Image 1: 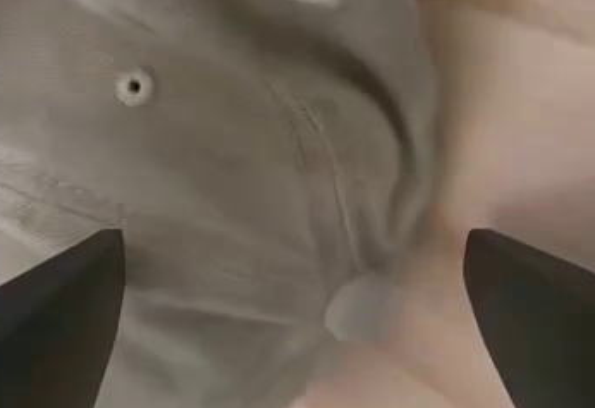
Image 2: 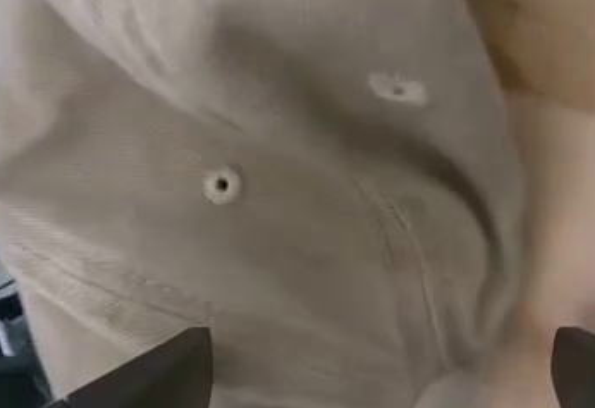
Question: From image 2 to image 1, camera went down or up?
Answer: down

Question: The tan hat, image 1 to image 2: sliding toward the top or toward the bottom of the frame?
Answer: toward the bottom

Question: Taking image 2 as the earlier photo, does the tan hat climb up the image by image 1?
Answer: yes

